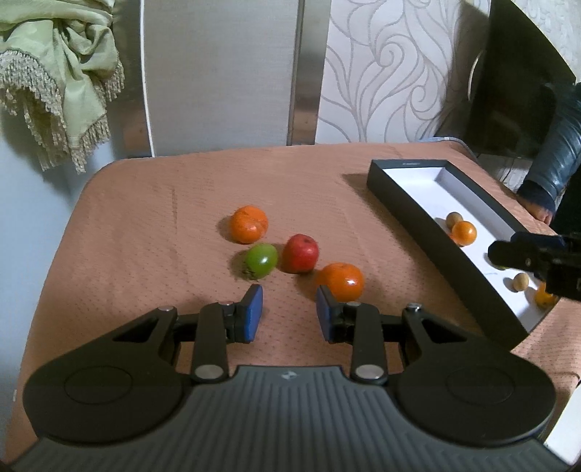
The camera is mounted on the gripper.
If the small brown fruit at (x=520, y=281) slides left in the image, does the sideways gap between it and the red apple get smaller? Yes.
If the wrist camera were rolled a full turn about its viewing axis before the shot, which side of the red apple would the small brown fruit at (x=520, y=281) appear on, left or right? Right.
